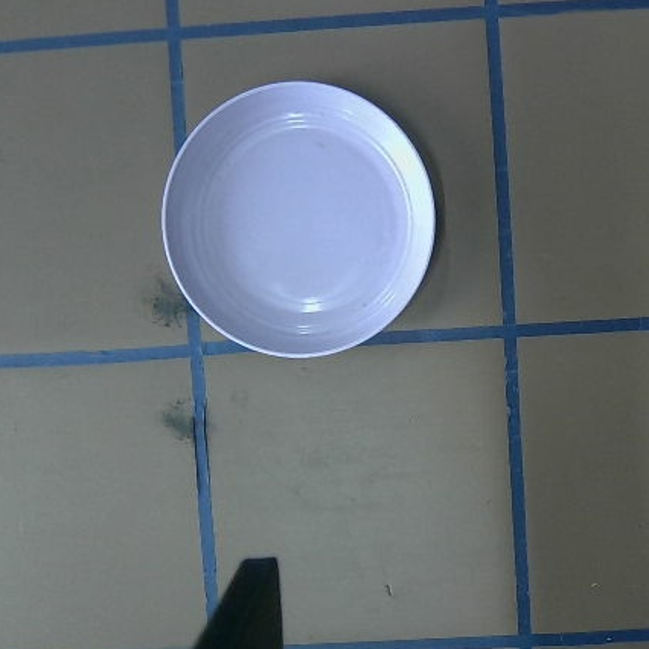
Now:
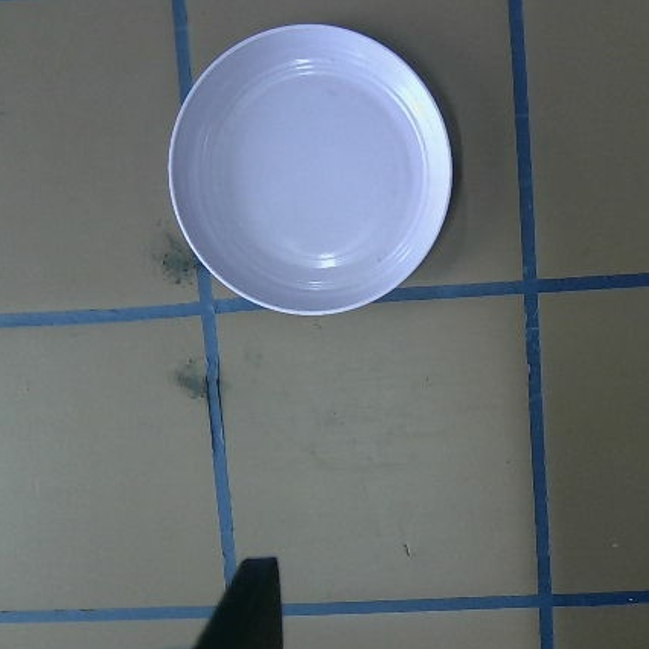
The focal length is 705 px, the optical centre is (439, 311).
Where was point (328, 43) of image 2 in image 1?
[318, 99]
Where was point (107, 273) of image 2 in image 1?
[98, 316]
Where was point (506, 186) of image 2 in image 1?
[486, 235]
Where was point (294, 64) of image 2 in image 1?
[286, 118]
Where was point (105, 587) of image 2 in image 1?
[86, 629]
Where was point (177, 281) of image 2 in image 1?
[167, 323]
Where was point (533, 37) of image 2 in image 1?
[512, 96]
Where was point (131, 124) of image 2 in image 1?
[126, 172]
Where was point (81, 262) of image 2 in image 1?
[72, 305]
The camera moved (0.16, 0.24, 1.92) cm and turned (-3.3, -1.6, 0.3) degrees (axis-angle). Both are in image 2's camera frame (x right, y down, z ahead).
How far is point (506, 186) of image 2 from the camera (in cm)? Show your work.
In image 1: (486, 235)
Lens distortion: small
Without the rotation = (486, 235) rotated by (3.3, 1.6, -0.3) degrees = (506, 193)
Disparity in y = 193 - 186 = 7 px, too small to triangulate
Estimated depth: about 50.6 cm
